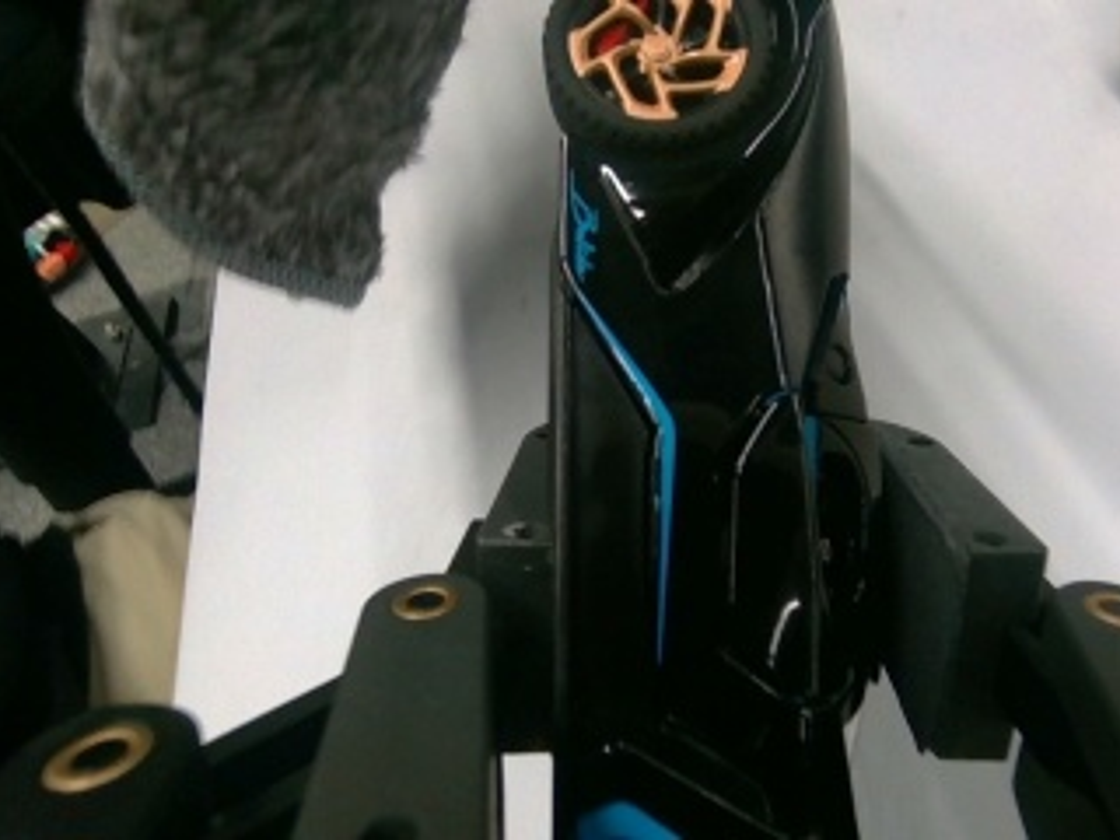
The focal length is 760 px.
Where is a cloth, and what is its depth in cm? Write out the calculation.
Position in the image: (257, 96)
Endpoints: (106, 152), (411, 152)
Size in pixels = 411 - 106 = 305 px
Physical size ≈ 4.2 cm
Distance from the camera = focal length × physical size / size in pixels = 760 × 4.2 / 305 = 10.5 cm
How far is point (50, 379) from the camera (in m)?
0.415
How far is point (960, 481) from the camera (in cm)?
8.2
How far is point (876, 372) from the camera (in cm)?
18.0
